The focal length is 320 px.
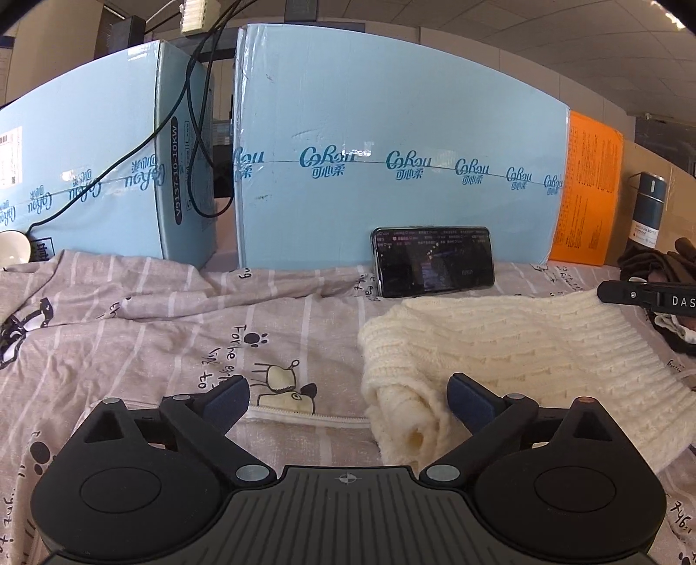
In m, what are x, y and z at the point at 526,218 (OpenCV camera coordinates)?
(0.250, -0.115, 0.401)

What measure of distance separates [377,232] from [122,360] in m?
0.265

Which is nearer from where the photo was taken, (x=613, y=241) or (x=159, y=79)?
(x=159, y=79)

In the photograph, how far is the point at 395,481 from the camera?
58 mm

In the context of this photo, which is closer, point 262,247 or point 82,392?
point 82,392

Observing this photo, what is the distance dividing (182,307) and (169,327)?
23mm

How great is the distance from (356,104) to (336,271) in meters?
0.172

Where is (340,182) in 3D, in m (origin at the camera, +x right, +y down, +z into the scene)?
(-0.009, -0.112, 0.298)

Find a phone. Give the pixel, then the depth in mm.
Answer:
(433, 261), 348 mm

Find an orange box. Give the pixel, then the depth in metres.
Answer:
[585, 191], 0.458 metres

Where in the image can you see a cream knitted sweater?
(500, 343)

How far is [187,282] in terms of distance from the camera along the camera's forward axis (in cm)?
28.2

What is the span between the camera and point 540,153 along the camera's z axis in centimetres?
36.3

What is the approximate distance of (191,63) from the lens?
0.243 metres

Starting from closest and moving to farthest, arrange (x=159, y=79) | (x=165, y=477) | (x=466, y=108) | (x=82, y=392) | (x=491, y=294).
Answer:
(x=165, y=477)
(x=82, y=392)
(x=159, y=79)
(x=466, y=108)
(x=491, y=294)

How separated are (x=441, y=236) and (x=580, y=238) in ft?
1.214

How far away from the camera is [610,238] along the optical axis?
0.494m

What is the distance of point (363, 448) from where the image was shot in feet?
0.518

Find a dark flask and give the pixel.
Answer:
(648, 209)

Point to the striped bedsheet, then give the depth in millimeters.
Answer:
[152, 339], 223 millimeters

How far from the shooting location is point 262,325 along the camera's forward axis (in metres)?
0.258

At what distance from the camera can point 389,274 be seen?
33.0 cm
